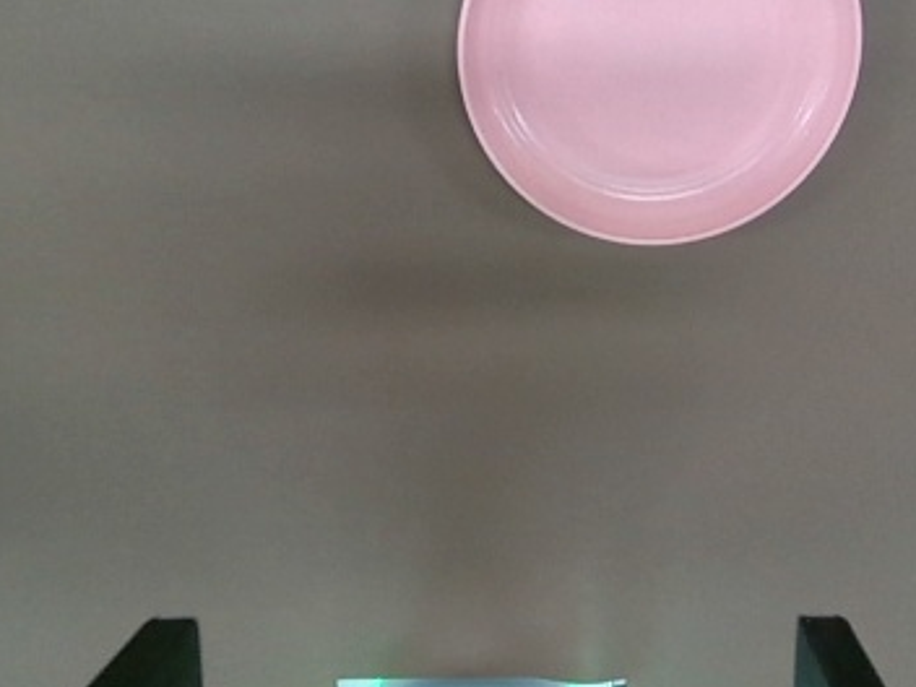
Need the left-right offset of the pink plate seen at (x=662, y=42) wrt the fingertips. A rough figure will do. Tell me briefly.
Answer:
6 cm right, more or less.
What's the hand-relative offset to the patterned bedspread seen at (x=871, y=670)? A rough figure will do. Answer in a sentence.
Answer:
The camera can't see the patterned bedspread from here.
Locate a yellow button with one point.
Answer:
This photo doesn't show any yellow button.
